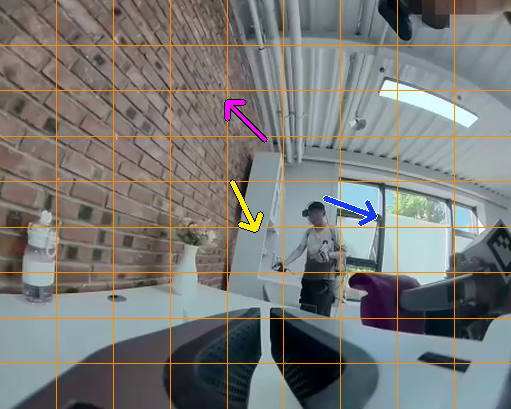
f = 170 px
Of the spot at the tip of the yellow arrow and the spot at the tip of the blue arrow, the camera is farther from the spot at the tip of the blue arrow.
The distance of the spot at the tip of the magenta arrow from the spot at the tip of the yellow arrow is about 1.0 m.
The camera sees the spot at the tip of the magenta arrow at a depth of 1.1 m.
